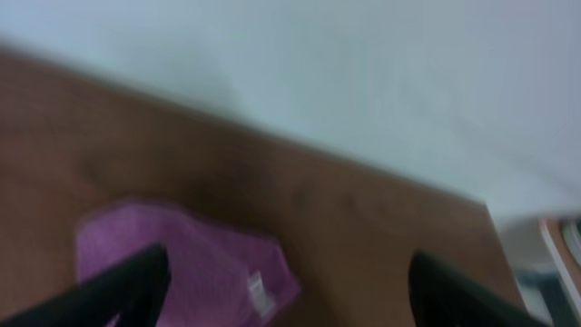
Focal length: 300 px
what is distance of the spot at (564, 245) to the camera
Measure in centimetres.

Approx. 84.6cm.

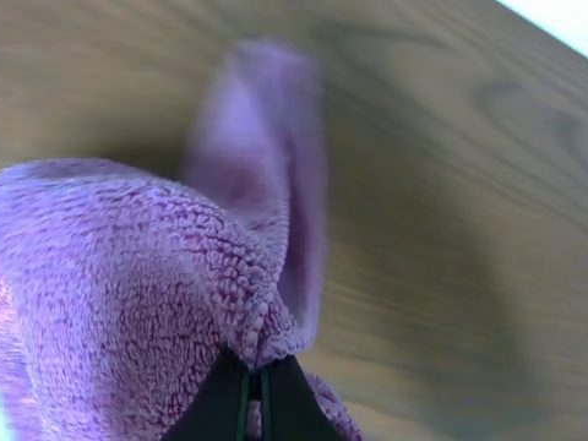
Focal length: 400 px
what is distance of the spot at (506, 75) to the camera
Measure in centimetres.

Approx. 34.0cm.

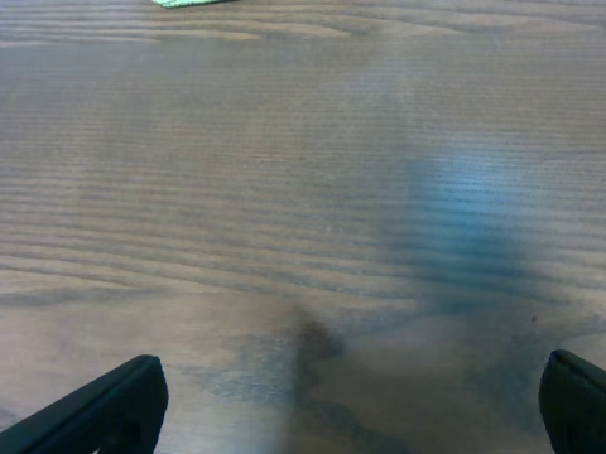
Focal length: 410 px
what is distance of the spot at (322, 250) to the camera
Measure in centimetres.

Approx. 20.1cm.

